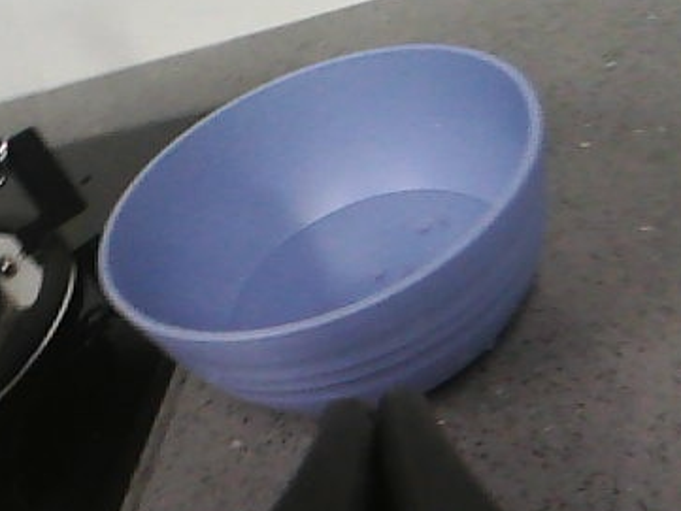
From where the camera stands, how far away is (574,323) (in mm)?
303

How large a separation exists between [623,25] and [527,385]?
8.82 inches

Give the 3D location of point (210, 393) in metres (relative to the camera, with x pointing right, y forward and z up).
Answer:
(-0.047, 0.343, -0.050)

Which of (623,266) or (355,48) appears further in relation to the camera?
(355,48)

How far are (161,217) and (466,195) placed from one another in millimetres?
110

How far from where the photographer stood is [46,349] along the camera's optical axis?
388 millimetres

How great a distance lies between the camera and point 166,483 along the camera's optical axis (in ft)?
1.039

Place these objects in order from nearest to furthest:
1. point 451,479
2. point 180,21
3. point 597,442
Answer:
point 451,479 < point 597,442 < point 180,21

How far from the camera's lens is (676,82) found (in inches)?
15.18

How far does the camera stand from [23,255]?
17.37 inches

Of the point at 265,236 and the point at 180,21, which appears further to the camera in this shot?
the point at 180,21

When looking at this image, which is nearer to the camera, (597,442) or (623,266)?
(597,442)

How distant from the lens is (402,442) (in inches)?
3.88

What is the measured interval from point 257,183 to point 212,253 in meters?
0.033

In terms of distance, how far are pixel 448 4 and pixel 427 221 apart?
22.0 centimetres

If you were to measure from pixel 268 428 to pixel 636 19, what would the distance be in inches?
10.48

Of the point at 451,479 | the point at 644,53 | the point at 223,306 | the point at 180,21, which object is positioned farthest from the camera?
the point at 180,21

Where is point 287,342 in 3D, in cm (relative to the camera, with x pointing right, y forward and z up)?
(-1.3, 23.4, -2.2)

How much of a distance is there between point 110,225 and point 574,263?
160mm

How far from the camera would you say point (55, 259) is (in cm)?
43.0

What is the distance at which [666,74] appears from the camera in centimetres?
39.2

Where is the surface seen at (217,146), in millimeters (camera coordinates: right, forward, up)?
(-46, 349, 41)

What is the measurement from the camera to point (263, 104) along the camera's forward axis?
35.1cm
